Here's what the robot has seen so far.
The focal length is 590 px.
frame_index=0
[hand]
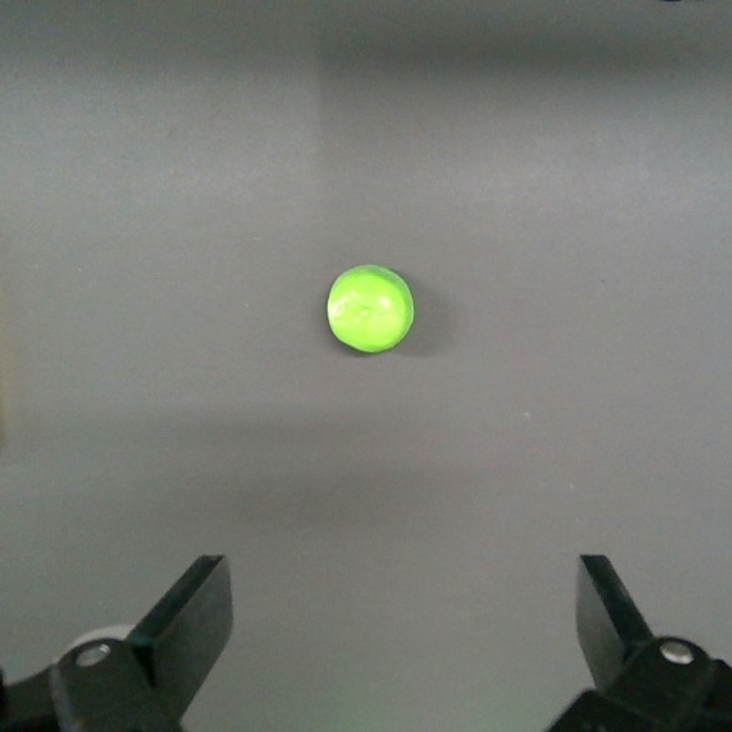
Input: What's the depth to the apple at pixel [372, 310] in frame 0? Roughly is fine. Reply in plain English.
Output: The range from the camera to the apple at pixel [372, 310] in frame 0 is 50 cm.
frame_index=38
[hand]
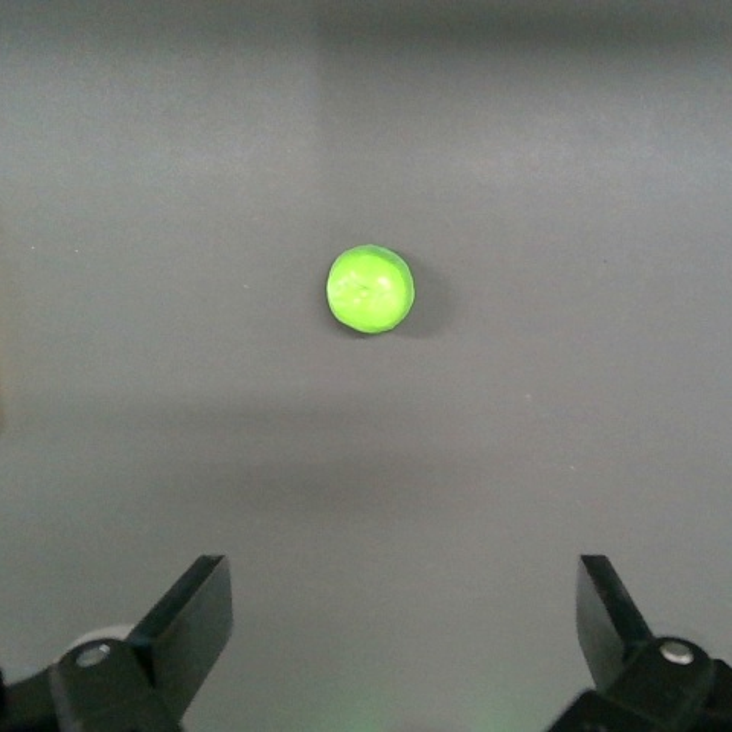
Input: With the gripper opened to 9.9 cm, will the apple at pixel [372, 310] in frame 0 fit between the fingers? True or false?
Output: true
